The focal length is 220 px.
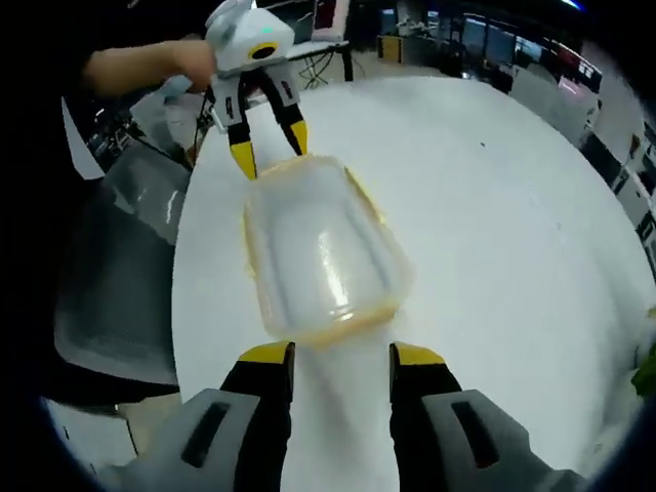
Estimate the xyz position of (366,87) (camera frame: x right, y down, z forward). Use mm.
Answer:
(90, -494, 525)

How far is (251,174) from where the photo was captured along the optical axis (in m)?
0.210

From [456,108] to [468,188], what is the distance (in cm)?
34.6

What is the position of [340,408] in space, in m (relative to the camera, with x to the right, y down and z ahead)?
(0.004, 0.142, 0.158)

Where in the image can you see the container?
[323, 246]

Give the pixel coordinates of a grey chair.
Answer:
(128, 277)

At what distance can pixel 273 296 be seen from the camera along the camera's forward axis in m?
0.223

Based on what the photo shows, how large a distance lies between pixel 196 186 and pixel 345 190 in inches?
12.21

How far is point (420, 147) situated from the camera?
1.073 feet

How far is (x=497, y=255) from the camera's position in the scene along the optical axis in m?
0.210

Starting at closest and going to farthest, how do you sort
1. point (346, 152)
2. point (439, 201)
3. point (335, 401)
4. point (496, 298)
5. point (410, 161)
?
point (335, 401), point (496, 298), point (439, 201), point (410, 161), point (346, 152)

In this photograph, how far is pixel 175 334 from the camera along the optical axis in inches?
8.25

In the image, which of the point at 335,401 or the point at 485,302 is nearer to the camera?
the point at 335,401

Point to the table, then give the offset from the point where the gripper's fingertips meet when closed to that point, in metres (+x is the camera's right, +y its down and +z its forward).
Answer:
(513, 226), offset (0.232, -0.088, 0.100)

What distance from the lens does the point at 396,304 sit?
0.202 m

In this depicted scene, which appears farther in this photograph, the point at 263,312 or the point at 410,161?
the point at 410,161

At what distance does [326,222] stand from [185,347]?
0.241 metres

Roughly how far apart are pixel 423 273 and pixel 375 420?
6.09 inches

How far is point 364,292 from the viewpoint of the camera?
213mm

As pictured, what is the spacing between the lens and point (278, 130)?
417mm
